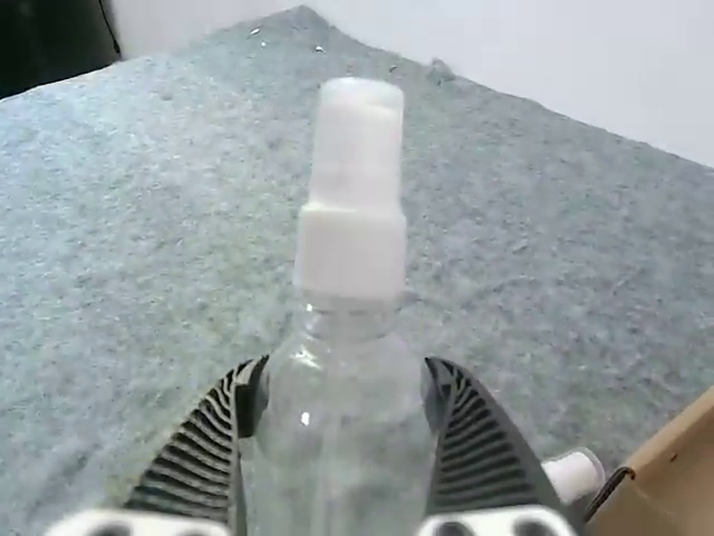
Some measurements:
Relative to the camera, point x=522, y=66 is deeper than point x=6, y=481 by 11 inches.
Relative to the camera, point x=498, y=423 is deeper than point x=104, y=519 by 1 inch.
The z-distance from the camera to point x=253, y=155 is 18 inches.
From the lens, point x=209, y=66 is about 23 inches away.
From the lens, point x=511, y=48 is about 20 inches away.
From point x=104, y=519 to point x=6, y=481 it is 9 inches.
